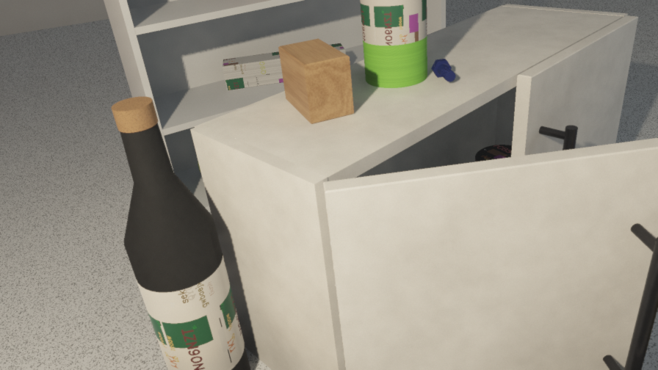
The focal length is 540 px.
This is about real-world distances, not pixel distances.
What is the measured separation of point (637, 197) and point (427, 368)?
203mm

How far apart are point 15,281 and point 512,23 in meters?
0.736

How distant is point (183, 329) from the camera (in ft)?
1.517

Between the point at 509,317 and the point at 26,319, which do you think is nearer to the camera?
the point at 509,317

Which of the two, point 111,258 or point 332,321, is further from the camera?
point 111,258

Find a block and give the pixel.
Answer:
(316, 80)

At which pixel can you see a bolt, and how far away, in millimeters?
[443, 70], 495 millimeters

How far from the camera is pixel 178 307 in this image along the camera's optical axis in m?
0.451

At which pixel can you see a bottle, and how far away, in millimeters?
(176, 253), 426 millimeters

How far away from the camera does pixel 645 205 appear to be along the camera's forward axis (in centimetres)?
37.3

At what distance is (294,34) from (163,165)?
60.2cm

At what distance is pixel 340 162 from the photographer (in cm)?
37.8

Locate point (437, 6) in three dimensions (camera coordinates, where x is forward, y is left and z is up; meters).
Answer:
(0.917, -0.185, 0.306)

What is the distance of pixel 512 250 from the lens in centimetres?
38.2

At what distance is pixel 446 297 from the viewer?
1.305 ft

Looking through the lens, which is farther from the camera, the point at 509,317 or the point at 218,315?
the point at 218,315

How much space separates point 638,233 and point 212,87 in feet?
2.275

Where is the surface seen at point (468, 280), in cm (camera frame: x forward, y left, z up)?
(39.1, -10.2, -6.9)

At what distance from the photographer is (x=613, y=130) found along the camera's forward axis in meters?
0.687

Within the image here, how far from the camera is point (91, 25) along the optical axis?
2.292 meters
